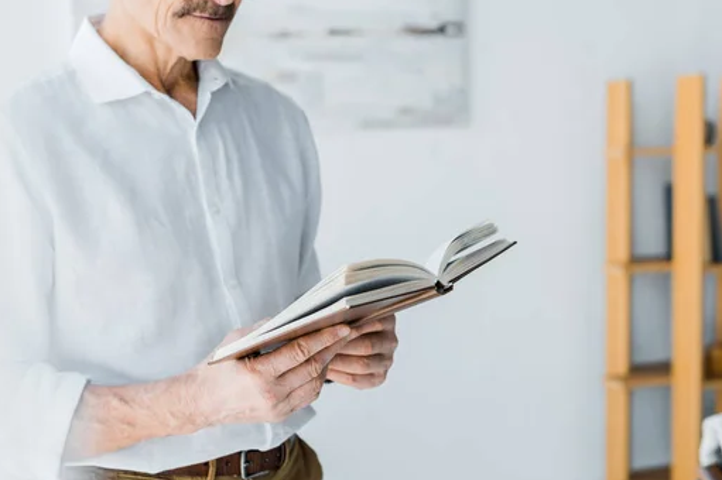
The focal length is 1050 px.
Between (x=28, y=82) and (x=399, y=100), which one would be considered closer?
(x=28, y=82)

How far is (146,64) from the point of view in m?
1.29

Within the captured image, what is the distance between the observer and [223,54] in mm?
2617

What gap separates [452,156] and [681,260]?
0.73 m

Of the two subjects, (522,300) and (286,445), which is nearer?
(286,445)

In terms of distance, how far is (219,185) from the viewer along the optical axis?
1.33 metres

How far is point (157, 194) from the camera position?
4.15 feet

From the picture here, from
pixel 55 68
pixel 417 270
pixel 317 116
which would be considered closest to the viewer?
pixel 417 270

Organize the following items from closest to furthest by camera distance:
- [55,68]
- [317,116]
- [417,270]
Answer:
[417,270] < [55,68] < [317,116]

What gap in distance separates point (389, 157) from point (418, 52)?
0.30 meters

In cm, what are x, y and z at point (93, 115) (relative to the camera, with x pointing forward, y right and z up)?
(124, -31, 15)

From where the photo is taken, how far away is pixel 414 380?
2.89 meters

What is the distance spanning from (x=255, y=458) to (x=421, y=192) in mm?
1654

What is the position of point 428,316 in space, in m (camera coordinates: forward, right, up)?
(2.90, 0.19, -0.21)

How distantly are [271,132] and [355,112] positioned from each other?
4.32 feet

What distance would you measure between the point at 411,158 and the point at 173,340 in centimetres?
168

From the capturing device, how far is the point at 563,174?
307cm

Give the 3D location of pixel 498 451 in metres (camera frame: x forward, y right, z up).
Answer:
(3.04, 0.40, -0.62)

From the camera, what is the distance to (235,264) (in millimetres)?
1308

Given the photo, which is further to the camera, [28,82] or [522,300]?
[522,300]

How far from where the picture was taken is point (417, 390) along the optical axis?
2.90m

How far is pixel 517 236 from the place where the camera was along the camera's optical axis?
3.03 metres

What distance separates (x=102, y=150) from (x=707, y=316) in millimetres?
2529
